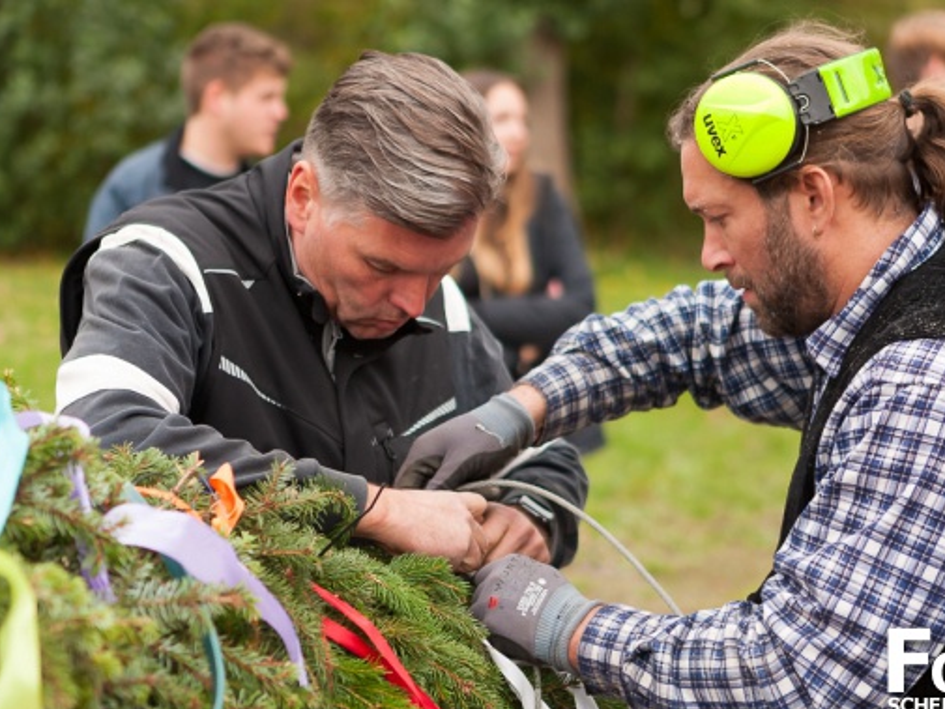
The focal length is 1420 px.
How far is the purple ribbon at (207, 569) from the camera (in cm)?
193.0
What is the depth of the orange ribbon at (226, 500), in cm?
219.3
